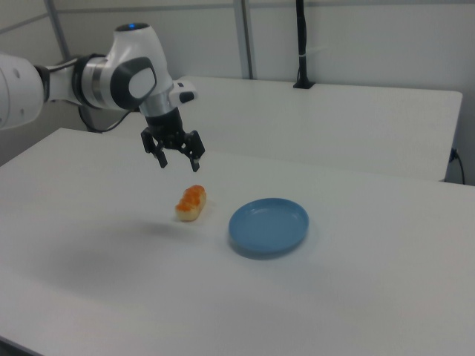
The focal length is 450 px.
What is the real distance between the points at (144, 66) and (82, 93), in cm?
13.1
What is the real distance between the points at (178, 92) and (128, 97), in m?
0.142
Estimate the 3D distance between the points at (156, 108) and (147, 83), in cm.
8.8
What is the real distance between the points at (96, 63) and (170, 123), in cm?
20.2
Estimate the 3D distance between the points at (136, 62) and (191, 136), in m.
0.214
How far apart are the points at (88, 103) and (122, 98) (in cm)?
8.9
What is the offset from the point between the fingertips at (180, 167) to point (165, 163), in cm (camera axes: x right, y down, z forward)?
-3.9, -1.0, 1.9
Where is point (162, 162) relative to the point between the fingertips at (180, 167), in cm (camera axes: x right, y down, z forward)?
-4.6, -1.1, 0.5
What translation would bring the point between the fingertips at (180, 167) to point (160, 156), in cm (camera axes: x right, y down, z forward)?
-4.8, -2.7, -0.3
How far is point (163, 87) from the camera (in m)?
0.930
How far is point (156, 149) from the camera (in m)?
1.056
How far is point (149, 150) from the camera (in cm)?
107.6
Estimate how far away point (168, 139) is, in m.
1.028
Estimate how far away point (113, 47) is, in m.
0.856
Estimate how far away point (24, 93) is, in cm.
64.5
